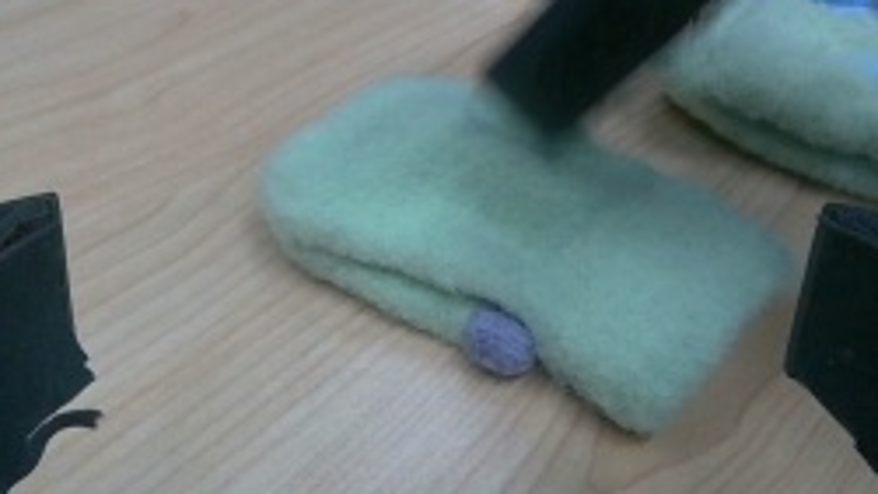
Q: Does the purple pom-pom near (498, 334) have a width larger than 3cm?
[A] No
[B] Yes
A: [A] No
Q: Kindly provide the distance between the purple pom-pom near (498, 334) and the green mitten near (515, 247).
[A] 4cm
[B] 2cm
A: [B] 2cm
